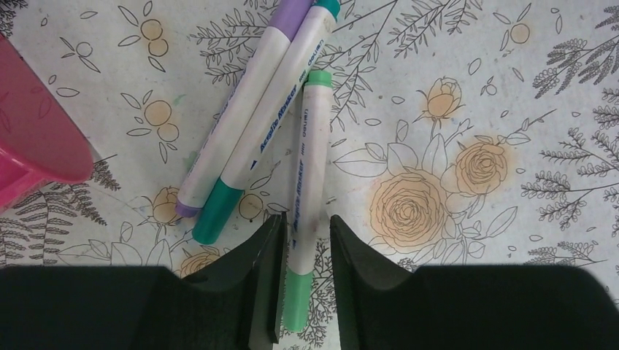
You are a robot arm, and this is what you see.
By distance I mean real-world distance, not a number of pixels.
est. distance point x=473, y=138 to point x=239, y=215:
12.0 cm.
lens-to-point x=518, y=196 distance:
15.7 cm.
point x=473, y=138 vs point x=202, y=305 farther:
Point x=473, y=138.
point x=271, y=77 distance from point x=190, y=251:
9.2 cm.
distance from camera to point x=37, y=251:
15.1 cm.
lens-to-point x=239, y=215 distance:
15.3 cm.
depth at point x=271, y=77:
13.4 cm.
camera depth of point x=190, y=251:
15.4 cm.
